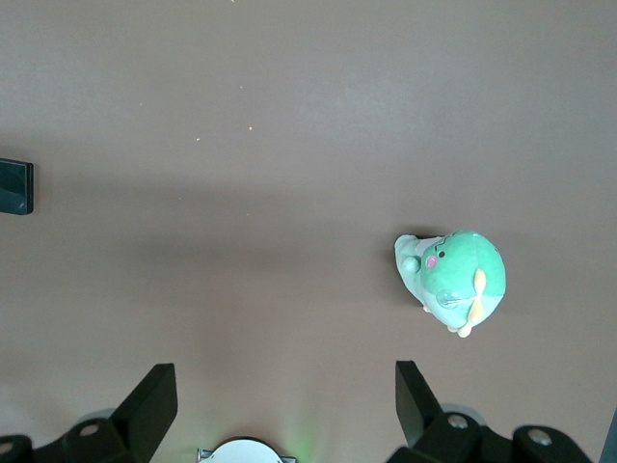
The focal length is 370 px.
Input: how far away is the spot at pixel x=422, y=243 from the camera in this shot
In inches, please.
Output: It's 21.5 inches away.
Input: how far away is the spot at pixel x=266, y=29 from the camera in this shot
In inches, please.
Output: It's 21.0 inches away.
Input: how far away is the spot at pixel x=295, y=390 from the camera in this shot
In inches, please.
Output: It's 26.7 inches away.
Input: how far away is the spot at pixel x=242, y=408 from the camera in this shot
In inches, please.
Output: It's 27.1 inches away.
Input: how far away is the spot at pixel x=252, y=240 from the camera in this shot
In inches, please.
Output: It's 24.1 inches away.
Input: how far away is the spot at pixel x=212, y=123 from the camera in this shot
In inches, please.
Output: It's 22.4 inches away.
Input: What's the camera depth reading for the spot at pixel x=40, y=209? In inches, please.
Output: 23.7 inches, roughly.
